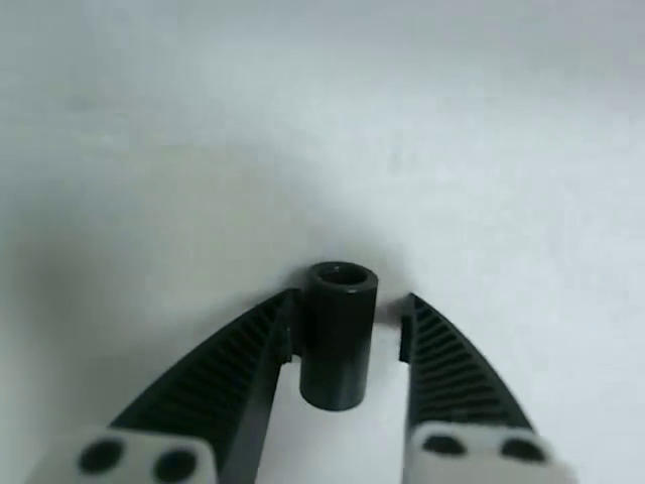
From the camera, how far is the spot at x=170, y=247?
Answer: About 5.1 inches.
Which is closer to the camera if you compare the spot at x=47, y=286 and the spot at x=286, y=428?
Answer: The spot at x=47, y=286 is closer to the camera.
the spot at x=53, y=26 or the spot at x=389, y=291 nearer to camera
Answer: It's the spot at x=53, y=26.
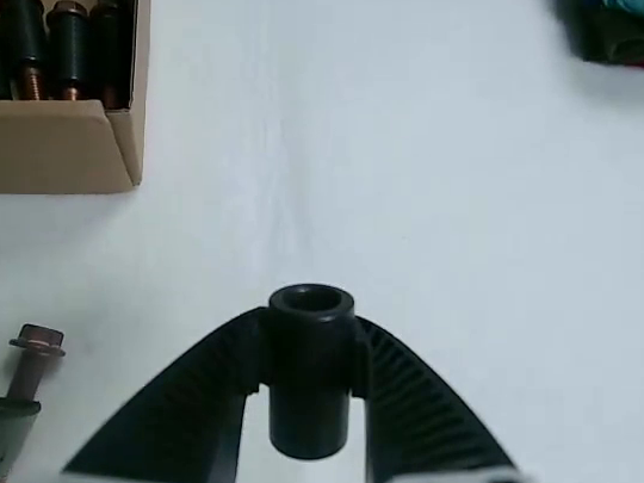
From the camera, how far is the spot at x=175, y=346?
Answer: About 9.0 inches.
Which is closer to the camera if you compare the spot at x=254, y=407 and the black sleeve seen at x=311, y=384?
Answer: The black sleeve seen at x=311, y=384 is closer to the camera.
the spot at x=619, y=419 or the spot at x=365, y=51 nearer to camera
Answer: It's the spot at x=619, y=419.
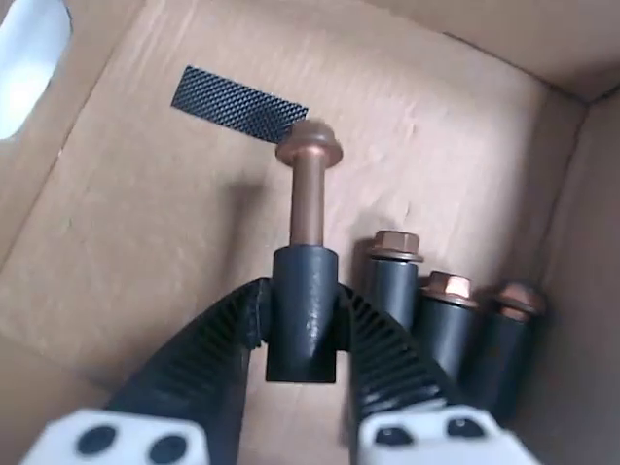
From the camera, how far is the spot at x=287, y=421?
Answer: About 6.1 inches.
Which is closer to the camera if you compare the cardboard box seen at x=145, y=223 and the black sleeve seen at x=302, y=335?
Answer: The black sleeve is closer to the camera.
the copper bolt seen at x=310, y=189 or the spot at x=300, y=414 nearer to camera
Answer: It's the copper bolt seen at x=310, y=189.
